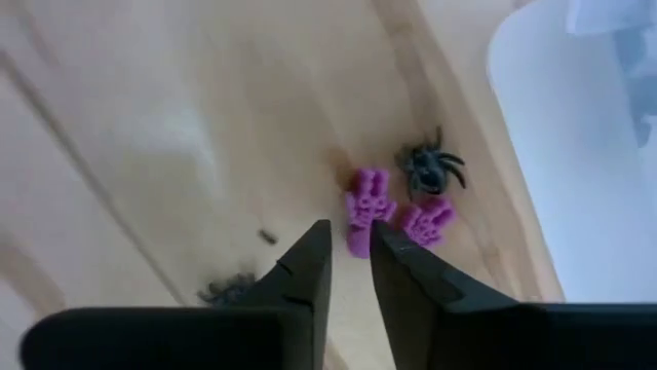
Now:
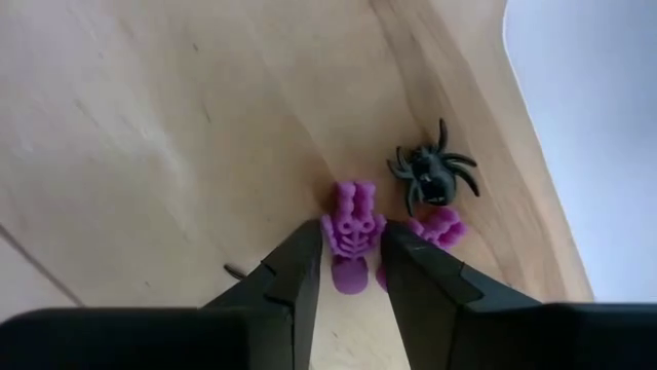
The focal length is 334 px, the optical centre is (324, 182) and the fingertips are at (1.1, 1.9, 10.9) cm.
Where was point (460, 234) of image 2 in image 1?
[450, 219]
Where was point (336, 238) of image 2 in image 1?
[356, 211]
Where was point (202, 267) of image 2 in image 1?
[243, 232]
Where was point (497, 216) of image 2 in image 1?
[480, 206]
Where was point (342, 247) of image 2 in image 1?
[360, 218]
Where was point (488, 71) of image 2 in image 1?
[475, 91]
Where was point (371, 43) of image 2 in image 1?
[386, 63]
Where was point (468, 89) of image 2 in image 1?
[460, 104]
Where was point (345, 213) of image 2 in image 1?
[364, 191]
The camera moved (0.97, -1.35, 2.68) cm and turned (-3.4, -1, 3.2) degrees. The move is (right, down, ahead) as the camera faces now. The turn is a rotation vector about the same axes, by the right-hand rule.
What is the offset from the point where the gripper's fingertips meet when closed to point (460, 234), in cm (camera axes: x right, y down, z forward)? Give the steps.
Match in image 1: (450, 219)
Lens distortion: small
Without the rotation = (450, 219) rotated by (3.4, 1, -3.2) degrees = (457, 192)
Disparity in y = 192 − 234 = -42 px
Pixels from centre = 192 − 182 = 10 px
Depth = (focal length × move down − pixels from centre × move ahead) / disparity = (334 × (-1.35) − 10 × 2.68) / (-42) = (-450.9 − 26.8) / (-42) = -477.7 / (-42) = 11.4 cm
Right of the camera = (x − centre x) × depth / focal length = (460 − 324) × 11.4 / 334 = 4.6 cm
Down from the camera = (y − centre y) × depth / focal length = (234 − 182) × 11.4 / 334 = 1.8 cm
From the fingertips = (right, down, depth) − fingertips = (4.6, 1.8, 11.4) − (1.1, 1.9, 10.9) = (3.5, -0.1, 0.5) cm
Would the fingertips close on that exact spot? maybe
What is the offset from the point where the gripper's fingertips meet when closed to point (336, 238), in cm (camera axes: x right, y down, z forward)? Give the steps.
Match in image 1: (356, 211)
Lens distortion: small
Without the rotation = (356, 211) rotated by (3.4, 1, -3.2) degrees = (363, 189)
Disparity in y = 189 − 238 = -49 px
Pixels from centre = 189 − 182 = 7 px
Depth = (focal length × move down − pixels from centre × move ahead) / disparity = (334 × (-1.35) − 7 × 2.68) / (-49) = (-450.9 − 18.76) / (-49) = -469.66 / (-49) = 9.6 cm
Right of the camera = (x − centre x) × depth / focal length = (336 − 324) × 9.6 / 334 = 0.3 cm
Down from the camera = (y − centre y) × depth / focal length = (238 − 182) × 9.6 / 334 = 1.6 cm
From the fingertips = (right, down, depth) − fingertips = (0.3, 1.6, 9.6) − (1.1, 1.9, 10.9) = (-0.8, -0.3, -1.3) cm
Would the fingertips close on that exact spot? yes
